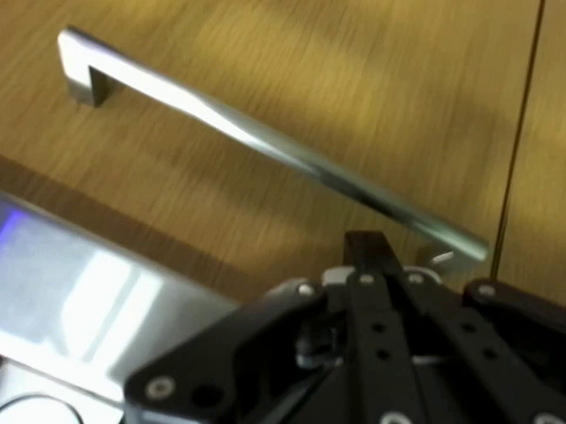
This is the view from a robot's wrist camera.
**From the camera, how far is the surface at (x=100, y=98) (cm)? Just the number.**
18.6

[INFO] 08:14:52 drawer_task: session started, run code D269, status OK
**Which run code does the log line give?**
The log line gives the run code D269.

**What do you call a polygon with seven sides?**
A heptagon

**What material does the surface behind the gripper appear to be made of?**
Light brown wood

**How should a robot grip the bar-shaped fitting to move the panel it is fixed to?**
Close the fingers around the middle of the bar and pull gently and steadily.

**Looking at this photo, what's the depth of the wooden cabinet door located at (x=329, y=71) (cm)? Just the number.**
22.2

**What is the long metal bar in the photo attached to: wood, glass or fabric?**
Wood

